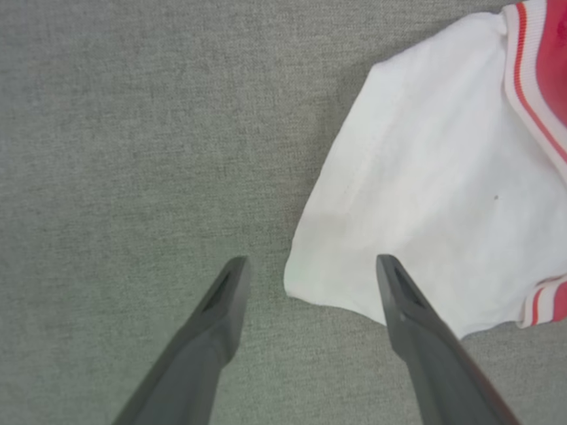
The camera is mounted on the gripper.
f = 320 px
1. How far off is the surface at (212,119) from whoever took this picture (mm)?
148mm
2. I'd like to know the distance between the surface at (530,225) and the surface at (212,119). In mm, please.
150mm
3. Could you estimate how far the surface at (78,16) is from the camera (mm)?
141mm
